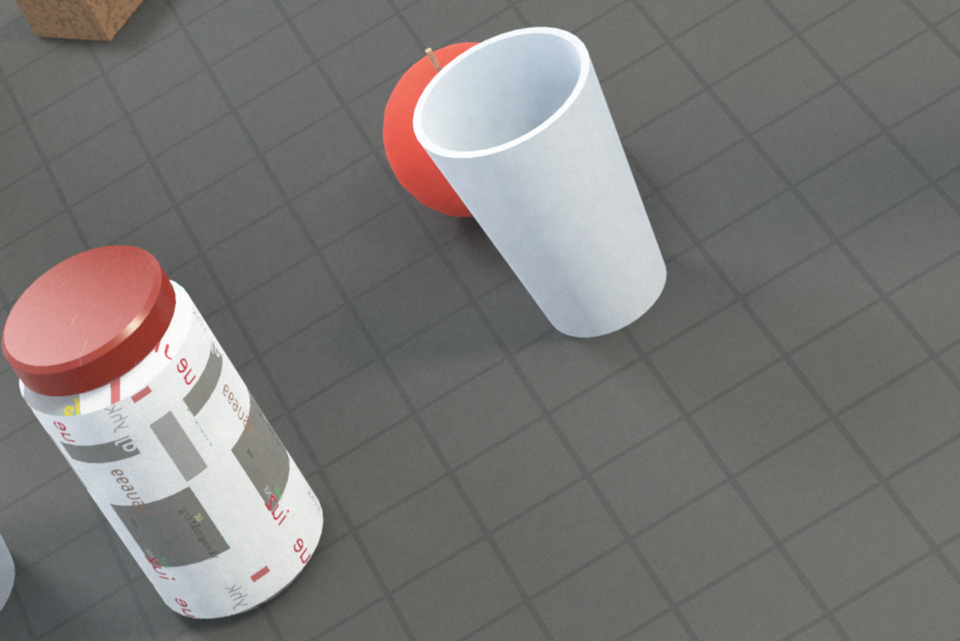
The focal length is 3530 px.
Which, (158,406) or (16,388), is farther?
(16,388)

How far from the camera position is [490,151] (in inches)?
48.59

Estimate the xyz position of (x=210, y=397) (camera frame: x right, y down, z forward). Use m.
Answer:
(-0.093, 0.027, 1.220)

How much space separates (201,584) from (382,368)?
0.131 meters

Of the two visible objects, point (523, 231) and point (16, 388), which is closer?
point (523, 231)

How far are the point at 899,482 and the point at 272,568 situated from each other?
23.0 centimetres

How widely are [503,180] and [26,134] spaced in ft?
1.262

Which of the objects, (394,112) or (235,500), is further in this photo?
(394,112)

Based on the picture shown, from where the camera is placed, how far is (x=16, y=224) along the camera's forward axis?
1.515 metres

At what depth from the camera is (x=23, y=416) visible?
1.413 m

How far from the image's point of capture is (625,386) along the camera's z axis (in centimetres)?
127.5

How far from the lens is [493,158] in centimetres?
123.5

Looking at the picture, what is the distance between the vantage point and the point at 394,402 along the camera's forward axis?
1.323 m

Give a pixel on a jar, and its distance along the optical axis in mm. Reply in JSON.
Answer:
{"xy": [162, 431], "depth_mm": 1210}

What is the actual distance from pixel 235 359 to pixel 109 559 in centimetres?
10.3

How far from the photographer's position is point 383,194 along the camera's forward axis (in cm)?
142.1

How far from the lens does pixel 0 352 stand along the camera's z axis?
57.14 inches

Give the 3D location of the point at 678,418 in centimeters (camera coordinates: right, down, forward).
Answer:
(7.0, 3.5, 125.1)
